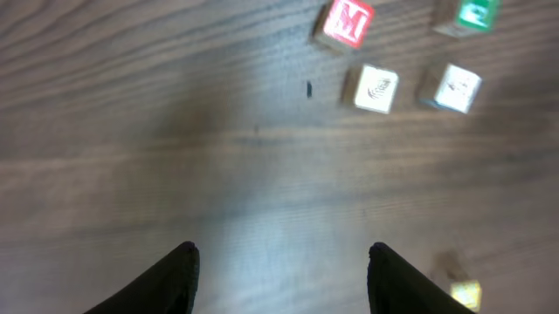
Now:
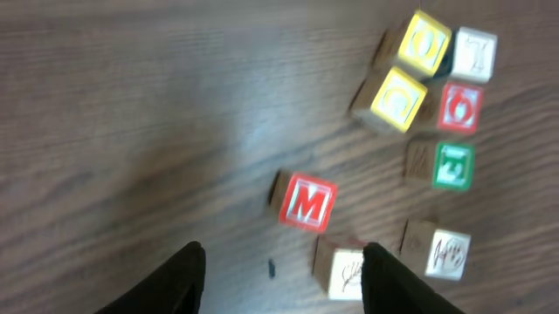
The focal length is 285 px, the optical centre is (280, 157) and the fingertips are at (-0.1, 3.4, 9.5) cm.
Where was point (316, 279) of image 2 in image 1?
[344, 103]
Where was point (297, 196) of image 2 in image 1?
[340, 12]
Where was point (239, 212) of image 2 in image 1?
[288, 36]
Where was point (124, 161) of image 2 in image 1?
out of view
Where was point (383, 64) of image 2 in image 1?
out of view
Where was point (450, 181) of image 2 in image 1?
[473, 20]
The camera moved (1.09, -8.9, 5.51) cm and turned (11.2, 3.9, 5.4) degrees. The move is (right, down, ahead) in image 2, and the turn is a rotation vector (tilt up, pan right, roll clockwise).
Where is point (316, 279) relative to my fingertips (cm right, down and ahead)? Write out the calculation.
Match in image 1: (344, 103)
Lens distortion: small
With the camera's turn undone = (344, 103) rotated by (-11.2, -3.9, -5.4) degrees = (320, 155)
Shift in y = 155 - 279 = -124 px
Pixels from centre = 155 - 157 = -2 px
Depth = (focal length · move down - pixels from centre · move ahead) / shift = (285 · (-8.9) - (-2) · 5.51) / (-124) = (-2536.5 - (-11.02)) / (-124) = -2525.48 / (-124) = 20.4 cm
Right of the camera = (x - centre x) · depth / focal length = (316 - 280) · 20.4 / 285 = 2.6 cm
Down from the camera = (y - centre y) · depth / focal length = (279 - 157) · 20.4 / 285 = 8.7 cm
From the fingertips = (right, down, depth) - fingertips = (2.6, 8.7, 20.4) - (-0.1, 3.4, 9.5) = (2.7, 5.3, 10.9) cm
Between the fingers? no
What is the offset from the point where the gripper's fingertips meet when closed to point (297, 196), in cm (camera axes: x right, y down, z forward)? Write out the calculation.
Match in image 1: (340, 12)
Lens distortion: small
With the camera's turn undone = (340, 12) rotated by (-11.2, -3.9, -5.4) degrees = (306, 74)
Shift in y = 74 - 196 = -122 px
Pixels from centre = 74 - 157 = -83 px
Depth = (focal length · move down - pixels from centre · move ahead) / shift = (285 · (-8.9) - (-83) · 5.51) / (-122) = (-2536.5 - (-457.33)) / (-122) = -2079.17 / (-122) = 17.0 cm
Right of the camera = (x - centre x) · depth / focal length = (297 - 280) · 17.0 / 285 = 1.0 cm
Down from the camera = (y - centre y) · depth / focal length = (196 - 157) · 17.0 / 285 = 2.3 cm
From the fingertips = (right, down, depth) - fingertips = (1.0, 2.3, 17.0) - (-0.1, 3.4, 9.5) = (1.1, -1.1, 7.5) cm
Between the fingers? no
